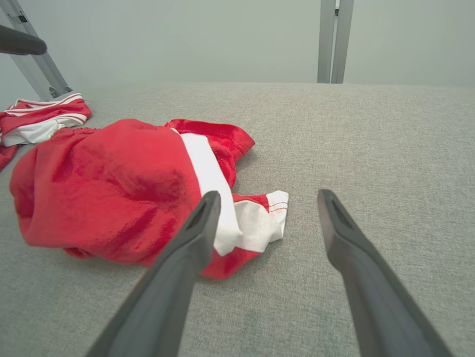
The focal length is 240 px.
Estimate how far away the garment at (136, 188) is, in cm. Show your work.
Physical span ≈ 22.7 cm
Edge pixels: (14, 170), (286, 210)
Span in the image = √((286 − 14)² + (210 − 170)²) = 275 px
Distance = focal length × physical span / span in the image = 240 × 22.7 / 275 = 19.8 cm
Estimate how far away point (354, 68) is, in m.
0.669
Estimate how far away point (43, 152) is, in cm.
18.3
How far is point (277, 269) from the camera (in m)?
0.189
